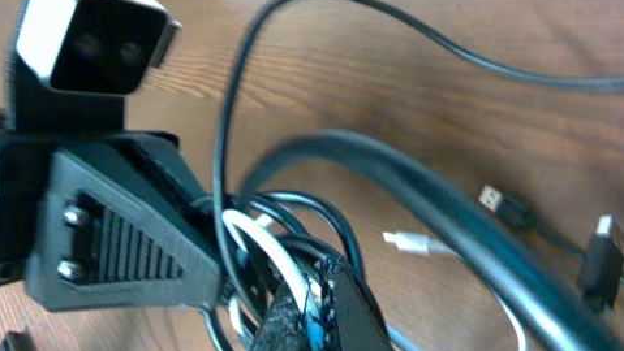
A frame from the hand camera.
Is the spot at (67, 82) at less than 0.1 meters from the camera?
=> No.
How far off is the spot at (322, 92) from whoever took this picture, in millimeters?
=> It's roughly 423 millimeters from the lens.
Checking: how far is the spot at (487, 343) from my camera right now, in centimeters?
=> Estimated at 24.4 centimeters.
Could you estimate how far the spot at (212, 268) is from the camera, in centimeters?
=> Roughly 13.3 centimeters.
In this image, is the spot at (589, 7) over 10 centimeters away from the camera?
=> Yes.
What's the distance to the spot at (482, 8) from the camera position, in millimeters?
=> 350 millimeters.
